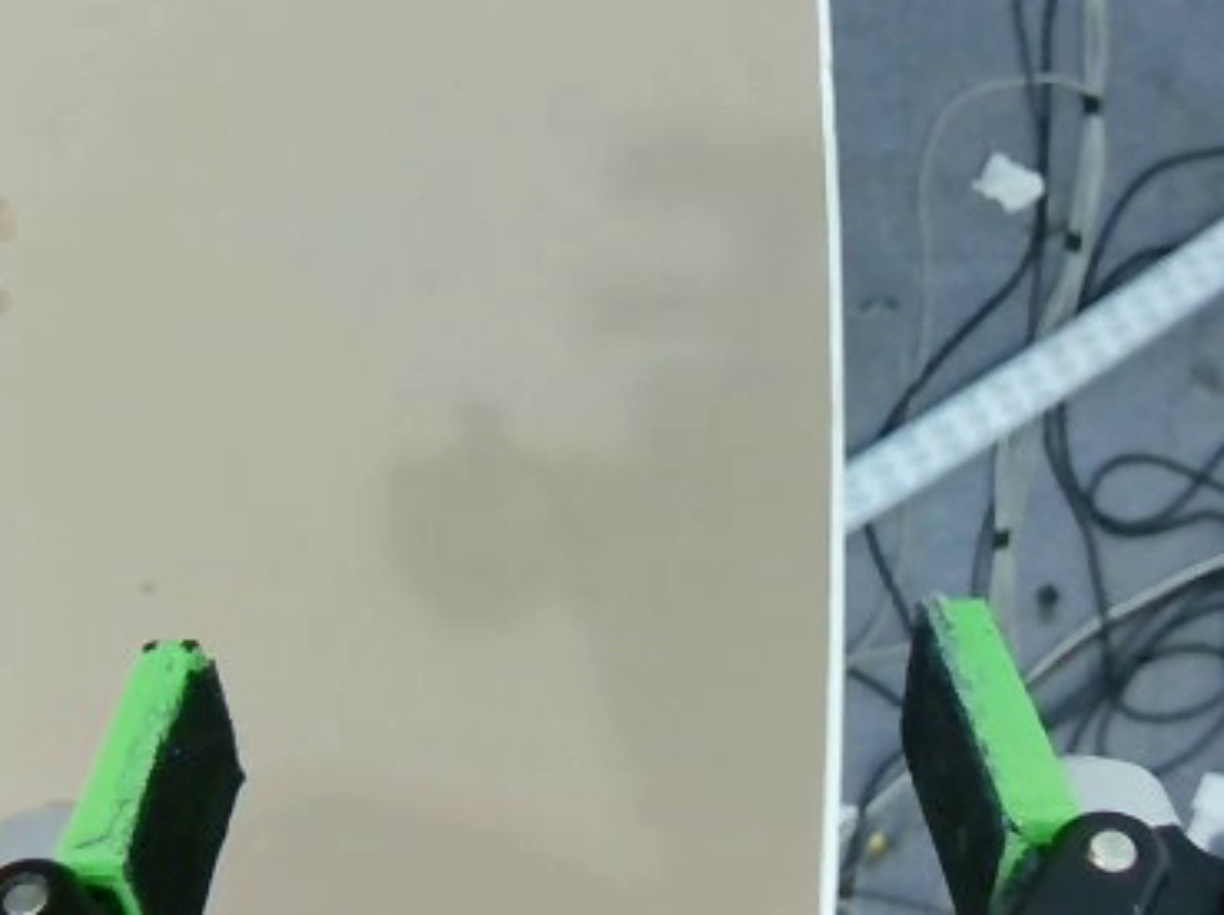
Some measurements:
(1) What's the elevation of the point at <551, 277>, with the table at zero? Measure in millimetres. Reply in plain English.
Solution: Its height is 0 millimeters.
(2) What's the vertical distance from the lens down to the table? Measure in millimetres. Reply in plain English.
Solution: The camera is at 306 millimeters.
